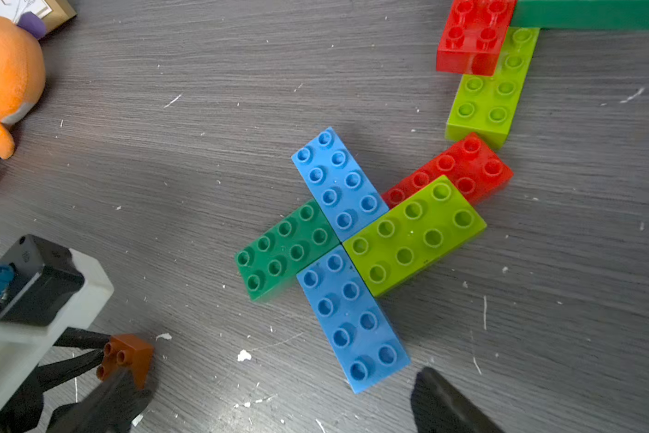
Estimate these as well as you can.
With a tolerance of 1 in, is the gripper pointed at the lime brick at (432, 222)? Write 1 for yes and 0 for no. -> 0
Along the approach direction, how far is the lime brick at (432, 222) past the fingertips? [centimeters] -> 7.7 cm
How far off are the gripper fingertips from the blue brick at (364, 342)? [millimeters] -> 76 mm
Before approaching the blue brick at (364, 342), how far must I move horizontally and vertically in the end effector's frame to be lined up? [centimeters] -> 4.2 cm to the right, 4.0 cm down
